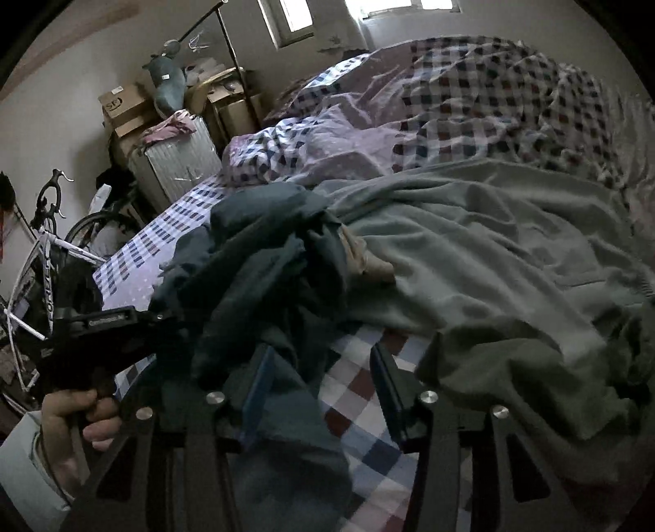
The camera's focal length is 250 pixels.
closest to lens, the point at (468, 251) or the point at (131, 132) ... point at (468, 251)
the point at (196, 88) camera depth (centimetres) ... 93.3
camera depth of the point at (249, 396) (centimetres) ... 7.9
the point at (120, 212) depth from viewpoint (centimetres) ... 114.9
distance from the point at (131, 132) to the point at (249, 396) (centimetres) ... 171.3
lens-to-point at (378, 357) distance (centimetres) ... 10.1
